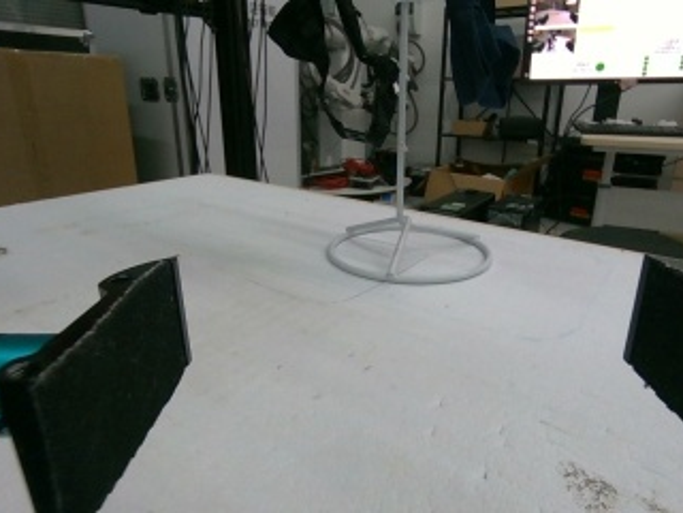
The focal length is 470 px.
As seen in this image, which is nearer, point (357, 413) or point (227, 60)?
point (357, 413)

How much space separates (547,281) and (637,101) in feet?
9.441

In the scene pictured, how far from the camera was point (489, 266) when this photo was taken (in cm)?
36.5

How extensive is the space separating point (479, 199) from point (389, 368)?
1.701 m

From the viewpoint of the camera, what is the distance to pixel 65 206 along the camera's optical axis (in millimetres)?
552

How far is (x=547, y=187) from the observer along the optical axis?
274.3 cm

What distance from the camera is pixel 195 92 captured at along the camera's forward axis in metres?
1.789

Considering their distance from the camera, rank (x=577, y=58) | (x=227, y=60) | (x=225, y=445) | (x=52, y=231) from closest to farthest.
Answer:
(x=225, y=445)
(x=52, y=231)
(x=227, y=60)
(x=577, y=58)

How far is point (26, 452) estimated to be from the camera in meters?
0.054

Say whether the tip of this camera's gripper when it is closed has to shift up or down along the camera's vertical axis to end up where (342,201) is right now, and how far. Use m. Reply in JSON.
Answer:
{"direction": "up", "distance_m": 0.072}

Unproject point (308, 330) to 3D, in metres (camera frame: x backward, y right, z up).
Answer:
(-0.273, -0.019, -0.043)

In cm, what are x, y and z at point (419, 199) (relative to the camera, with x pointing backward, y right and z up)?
(-317.2, 53.5, 38.8)

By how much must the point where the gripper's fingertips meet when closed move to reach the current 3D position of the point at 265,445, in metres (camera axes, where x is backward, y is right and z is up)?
(-0.073, -0.043, -0.069)

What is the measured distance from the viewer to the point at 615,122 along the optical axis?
1.501 metres

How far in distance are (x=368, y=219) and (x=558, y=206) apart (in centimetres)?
261.2

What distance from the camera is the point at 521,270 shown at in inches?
13.98

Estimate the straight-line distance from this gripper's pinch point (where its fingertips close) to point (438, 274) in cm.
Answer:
24.7

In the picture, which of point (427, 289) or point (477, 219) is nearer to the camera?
point (427, 289)

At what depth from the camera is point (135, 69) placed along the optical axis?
2.186m

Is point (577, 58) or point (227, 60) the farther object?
point (577, 58)

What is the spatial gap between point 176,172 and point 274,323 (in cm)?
218.5

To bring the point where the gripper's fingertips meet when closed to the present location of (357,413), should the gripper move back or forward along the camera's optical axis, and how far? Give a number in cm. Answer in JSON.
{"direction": "forward", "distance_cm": 9.1}

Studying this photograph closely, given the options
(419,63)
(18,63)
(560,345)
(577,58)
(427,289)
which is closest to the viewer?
(560,345)

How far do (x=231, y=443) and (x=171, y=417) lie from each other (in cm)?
3.3

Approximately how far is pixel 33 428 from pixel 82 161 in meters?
2.079

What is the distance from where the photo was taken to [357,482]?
168mm

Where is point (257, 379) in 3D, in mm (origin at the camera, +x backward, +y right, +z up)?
(-227, -41, -60)
